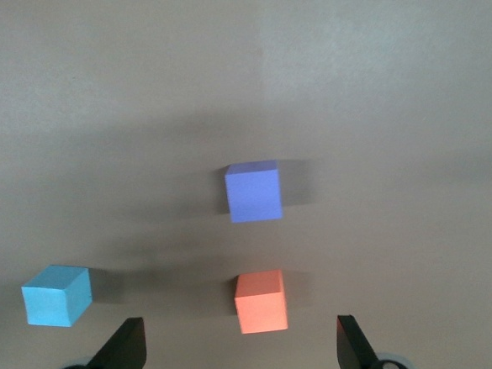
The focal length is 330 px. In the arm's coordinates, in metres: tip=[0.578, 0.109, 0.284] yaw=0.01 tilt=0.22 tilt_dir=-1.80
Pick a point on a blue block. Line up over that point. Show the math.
Blue block: pixel (57, 296)
Spot straight below the gripper: (260, 192)
Error right in the picture ≈ -0.277 m
Error up in the picture ≈ -0.146 m
Picture right, in the arm's axes = (cos(yaw), sin(yaw)) = (cos(0.01), sin(0.01)) = (1.000, 0.010)
Picture up, in the arm's axes = (-sin(yaw), cos(yaw)) = (-0.010, 1.000)
Move = error right · picture right + error up · picture up = -0.277 · (1.000, 0.010) + (-0.146) · (-0.010, 1.000) = (-0.276, -0.149) m
Target = tip + move = (0.578, 0.109) + (-0.276, -0.149) = (0.302, -0.040) m
Distance to move = √((-0.276)² + (-0.149)²) = 0.314 m
Already lined up (within 0.02 m)? 0.314 ≥ 0.02, so no
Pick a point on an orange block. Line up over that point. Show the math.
Orange block: pixel (259, 296)
Spot straight below the gripper: (260, 192)
Error right in the picture ≈ -0.004 m
Error up in the picture ≈ -0.145 m
Picture right, in the arm's axes = (cos(yaw), sin(yaw)) = (cos(0.01), sin(0.01)) = (1.000, 0.010)
Picture up, in the arm's axes = (-sin(yaw), cos(yaw)) = (-0.010, 1.000)
Move = error right · picture right + error up · picture up = -0.004 · (1.000, 0.010) + (-0.145) · (-0.010, 1.000) = (-0.003, -0.145) m
Target = tip + move = (0.578, 0.109) + (-0.003, -0.145) = (0.575, -0.036) m
Distance to move = √((-0.003)² + (-0.145)²) = 0.145 m
Already lined up (within 0.02 m)? 0.145 ≥ 0.02, so no
